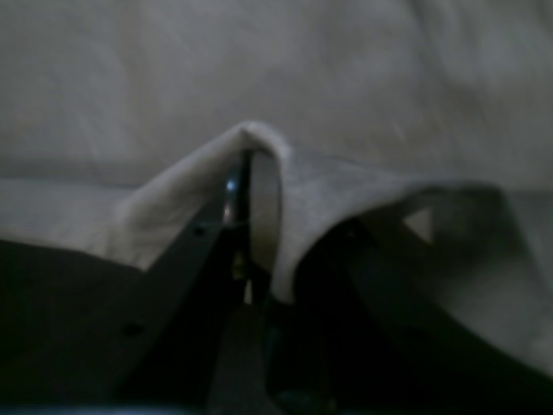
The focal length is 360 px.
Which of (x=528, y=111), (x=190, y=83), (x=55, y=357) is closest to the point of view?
(x=55, y=357)

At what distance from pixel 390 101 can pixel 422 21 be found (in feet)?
0.111

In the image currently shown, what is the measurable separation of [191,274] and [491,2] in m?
0.153

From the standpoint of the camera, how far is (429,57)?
0.150 meters

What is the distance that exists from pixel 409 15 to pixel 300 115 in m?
0.062

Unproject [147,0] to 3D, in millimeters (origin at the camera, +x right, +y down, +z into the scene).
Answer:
(-73, -116, 197)

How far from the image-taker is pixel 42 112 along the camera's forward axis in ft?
0.805

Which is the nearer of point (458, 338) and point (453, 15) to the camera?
point (458, 338)

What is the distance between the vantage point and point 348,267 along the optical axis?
0.074 metres

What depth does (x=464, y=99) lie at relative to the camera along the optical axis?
147 mm

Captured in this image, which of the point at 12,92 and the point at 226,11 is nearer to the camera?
the point at 226,11

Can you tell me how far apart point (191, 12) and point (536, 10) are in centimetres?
15.6

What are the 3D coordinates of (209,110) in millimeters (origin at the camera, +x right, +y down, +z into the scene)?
(-37, -53, 192)

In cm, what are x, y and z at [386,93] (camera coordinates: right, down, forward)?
(4.9, -5.1, 15.8)

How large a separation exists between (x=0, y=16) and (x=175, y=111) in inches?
6.72

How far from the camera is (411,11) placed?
149 millimetres

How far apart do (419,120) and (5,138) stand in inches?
11.43

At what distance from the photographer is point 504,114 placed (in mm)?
141

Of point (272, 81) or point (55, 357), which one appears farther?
point (272, 81)

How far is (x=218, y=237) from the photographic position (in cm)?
8.3

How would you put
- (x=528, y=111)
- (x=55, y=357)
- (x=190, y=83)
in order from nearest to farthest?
(x=55, y=357) → (x=528, y=111) → (x=190, y=83)

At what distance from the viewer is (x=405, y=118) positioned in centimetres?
15.6

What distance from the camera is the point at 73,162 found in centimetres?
24.0
